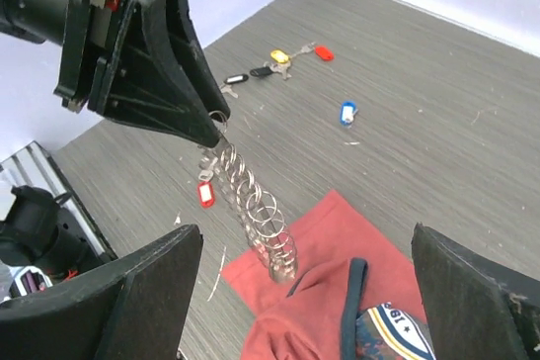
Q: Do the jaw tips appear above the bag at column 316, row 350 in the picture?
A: Yes.
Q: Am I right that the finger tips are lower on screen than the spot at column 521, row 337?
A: No.
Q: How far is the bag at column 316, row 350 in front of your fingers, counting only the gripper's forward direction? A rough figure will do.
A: It's 4 cm.
